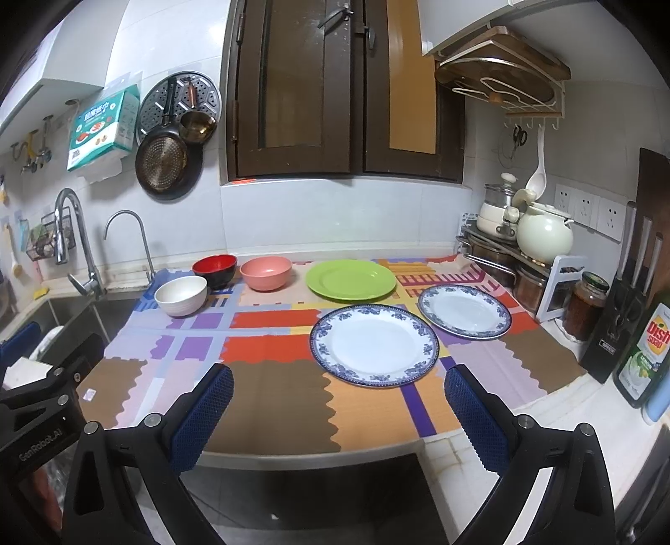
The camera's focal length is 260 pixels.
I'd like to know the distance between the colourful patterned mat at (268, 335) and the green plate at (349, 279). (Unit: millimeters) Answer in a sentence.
Measured point to point, the colourful patterned mat at (268, 335) and the green plate at (349, 279) are 269 mm apart.
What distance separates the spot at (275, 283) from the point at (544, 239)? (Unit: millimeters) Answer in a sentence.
In the real scene, the spot at (275, 283) and the point at (544, 239) are separated by 605 mm, point to point.
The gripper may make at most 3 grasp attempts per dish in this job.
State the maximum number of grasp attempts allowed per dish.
3 attempts
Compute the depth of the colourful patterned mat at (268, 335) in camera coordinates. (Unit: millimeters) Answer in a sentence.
The colourful patterned mat at (268, 335) has a depth from the camera of 440 mm.
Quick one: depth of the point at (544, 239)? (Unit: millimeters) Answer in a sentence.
The camera sees the point at (544, 239) at a depth of 415 mm.
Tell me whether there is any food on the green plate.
No, the green plate is empty.
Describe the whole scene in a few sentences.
A kitchen counter is covered with a colourful patterned mat holding three bowls, a green plate and two white plates with blue patterned rims. A sink with taps is on the left, and pots, a jar and a knife block stand on the right. Pans hang on the white tiled wall beside a dark brown cabinet or window frame, and black gripper parts show at the bottom of the view.
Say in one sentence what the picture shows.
The picture shows a kitchen counter with bowls and plates set out on a colourful mat, seen from between black gripper parts.
